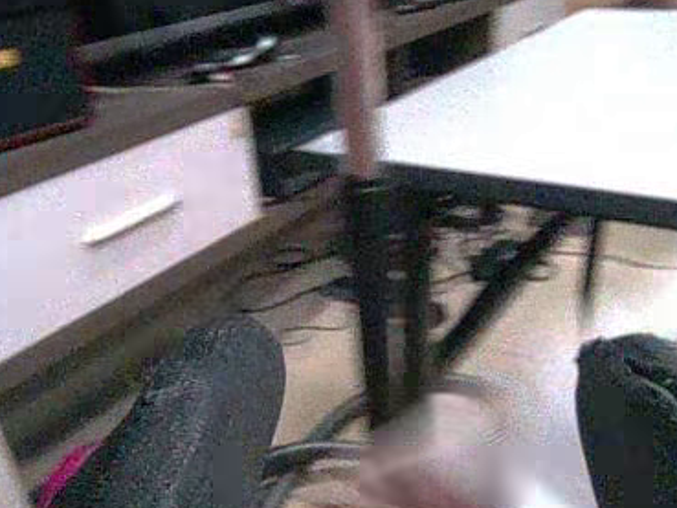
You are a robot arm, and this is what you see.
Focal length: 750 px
From the spot at pixel (265, 420), how far is the spot at pixel (597, 391)?
(A) 2 centimetres
(B) 4 centimetres
(B)
Please tell me whether the spot at pixel (450, 165) or the spot at pixel (672, 395) is farther from the camera.
(A) the spot at pixel (672, 395)
(B) the spot at pixel (450, 165)
(B)
Roughly how far is the spot at pixel (37, 129) from the spot at pixel (57, 94) in the actual scene?
(A) 11 centimetres
(B) 6 centimetres
(B)
